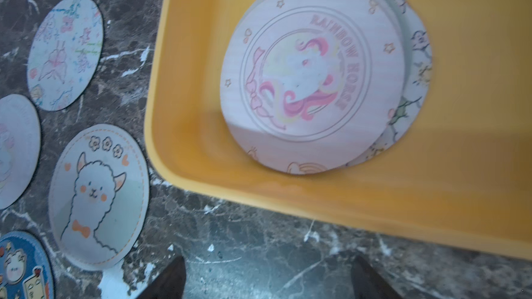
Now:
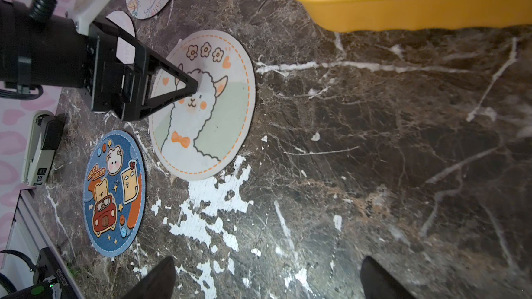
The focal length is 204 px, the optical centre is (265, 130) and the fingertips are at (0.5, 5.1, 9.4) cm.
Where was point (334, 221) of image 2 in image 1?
out of view
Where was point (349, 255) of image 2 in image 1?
out of view
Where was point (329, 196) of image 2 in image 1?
out of view
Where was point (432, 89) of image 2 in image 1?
[284, 215]
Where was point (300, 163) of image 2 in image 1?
[200, 271]
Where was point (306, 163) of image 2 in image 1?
[204, 272]
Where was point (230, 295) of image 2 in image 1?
out of view
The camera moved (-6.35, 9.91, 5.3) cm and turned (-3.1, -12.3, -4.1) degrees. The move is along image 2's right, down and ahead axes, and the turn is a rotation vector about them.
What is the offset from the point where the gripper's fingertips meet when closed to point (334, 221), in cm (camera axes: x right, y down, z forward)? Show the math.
Same point in image 1: out of view, so can't triangulate
Estimated depth ≈ 16.9 cm
Right of the camera ≈ 5.7 cm
Down from the camera ≈ 7.1 cm
Offset = (right, down, depth) - fingertips = (5.7, 7.1, 16.9) - (0.5, 5.1, 9.4) = (5.2, 2.0, 7.5) cm
Between the fingers? no
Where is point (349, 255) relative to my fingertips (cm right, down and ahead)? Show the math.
Same point in image 1: out of view, so can't triangulate
Estimated depth ≈ 16.1 cm
Right of the camera ≈ 6.7 cm
Down from the camera ≈ 9.3 cm
Offset = (right, down, depth) - fingertips = (6.7, 9.3, 16.1) - (0.5, 5.1, 9.4) = (6.2, 4.2, 6.7) cm
Between the fingers? no
